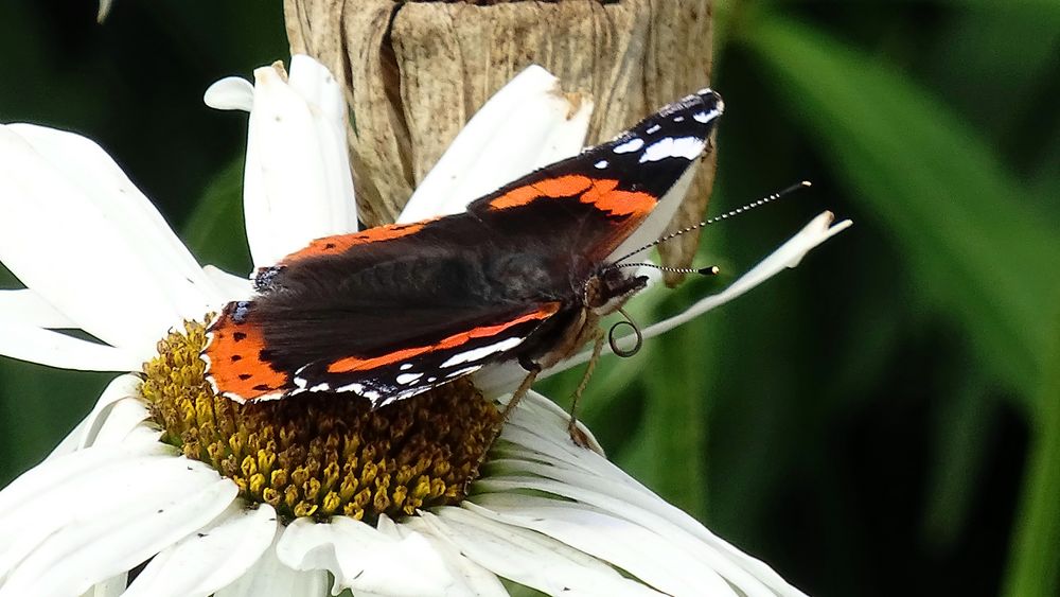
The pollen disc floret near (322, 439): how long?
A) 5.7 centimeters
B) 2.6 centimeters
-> B
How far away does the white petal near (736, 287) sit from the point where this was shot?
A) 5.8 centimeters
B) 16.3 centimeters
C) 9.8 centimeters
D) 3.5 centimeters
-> B
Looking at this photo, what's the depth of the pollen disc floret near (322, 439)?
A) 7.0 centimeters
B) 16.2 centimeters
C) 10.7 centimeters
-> B
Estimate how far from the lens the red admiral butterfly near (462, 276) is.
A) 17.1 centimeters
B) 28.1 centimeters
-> A
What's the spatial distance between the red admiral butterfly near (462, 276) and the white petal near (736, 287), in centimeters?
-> 2.3 centimeters.
